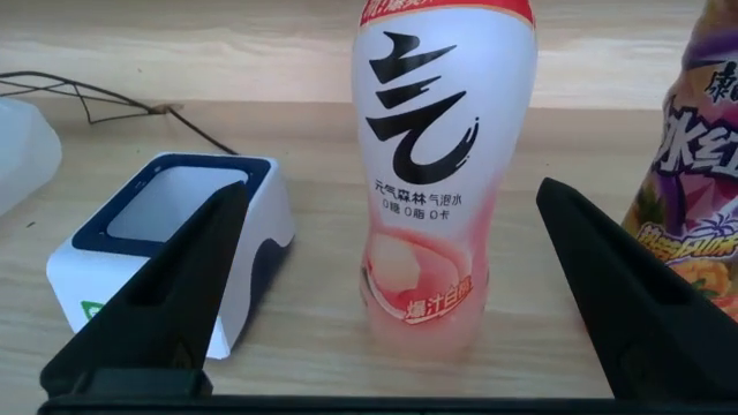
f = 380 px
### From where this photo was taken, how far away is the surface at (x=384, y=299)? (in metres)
0.175 metres

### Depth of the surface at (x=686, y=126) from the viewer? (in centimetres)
14.4 centimetres

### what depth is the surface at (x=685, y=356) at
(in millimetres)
66 millimetres

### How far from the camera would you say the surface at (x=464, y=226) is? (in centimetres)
14.6 centimetres

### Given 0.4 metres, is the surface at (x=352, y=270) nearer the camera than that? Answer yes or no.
yes

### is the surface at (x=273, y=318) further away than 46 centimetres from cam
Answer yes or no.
no

